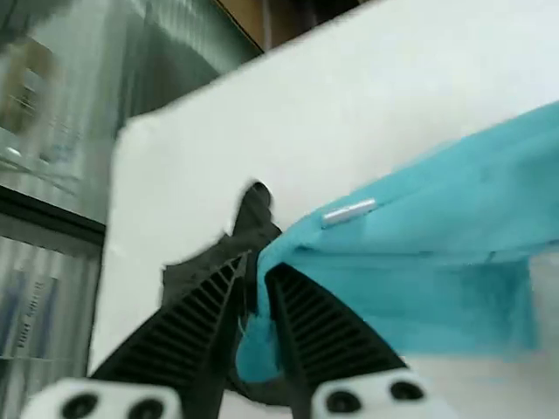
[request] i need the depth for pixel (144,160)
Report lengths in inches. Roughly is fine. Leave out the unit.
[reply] 25
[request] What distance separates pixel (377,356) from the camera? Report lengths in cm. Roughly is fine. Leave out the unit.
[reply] 9
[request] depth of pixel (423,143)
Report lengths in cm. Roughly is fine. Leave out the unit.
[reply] 39
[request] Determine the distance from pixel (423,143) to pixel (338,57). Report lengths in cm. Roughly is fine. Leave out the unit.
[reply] 18
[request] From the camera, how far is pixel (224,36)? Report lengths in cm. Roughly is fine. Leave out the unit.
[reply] 132
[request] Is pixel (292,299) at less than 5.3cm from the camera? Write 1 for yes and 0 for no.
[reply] 0
